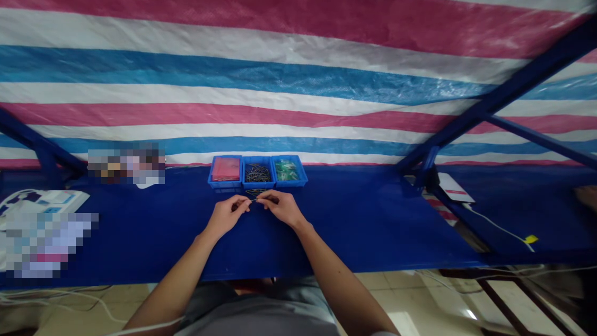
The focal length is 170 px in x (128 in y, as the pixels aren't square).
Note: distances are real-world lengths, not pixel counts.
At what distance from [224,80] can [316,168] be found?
1.543 ft

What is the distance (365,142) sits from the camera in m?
0.607

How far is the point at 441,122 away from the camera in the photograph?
0.557 meters

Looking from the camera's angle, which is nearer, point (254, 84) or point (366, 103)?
point (254, 84)

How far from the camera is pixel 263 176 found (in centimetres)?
53.3

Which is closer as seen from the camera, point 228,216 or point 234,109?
point 228,216

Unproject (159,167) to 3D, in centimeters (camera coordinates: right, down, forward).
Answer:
(-42.0, -0.1, 43.0)

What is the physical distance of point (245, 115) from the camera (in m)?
0.438

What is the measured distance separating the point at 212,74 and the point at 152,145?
0.313 metres

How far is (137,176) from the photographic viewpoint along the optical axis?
0.388 meters

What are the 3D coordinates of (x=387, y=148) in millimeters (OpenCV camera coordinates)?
(294, -91, 636)

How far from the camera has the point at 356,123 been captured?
536 millimetres

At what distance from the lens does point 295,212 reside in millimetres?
414

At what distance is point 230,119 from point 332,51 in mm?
304

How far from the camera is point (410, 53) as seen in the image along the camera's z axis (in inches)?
13.53

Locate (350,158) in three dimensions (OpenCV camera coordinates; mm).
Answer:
(186, -47, 664)

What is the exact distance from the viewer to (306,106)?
0.423 meters

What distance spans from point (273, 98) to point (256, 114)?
0.078m

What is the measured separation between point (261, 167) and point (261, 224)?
241 mm

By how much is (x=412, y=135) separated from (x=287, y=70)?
460 mm

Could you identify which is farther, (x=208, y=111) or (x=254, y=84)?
(x=208, y=111)
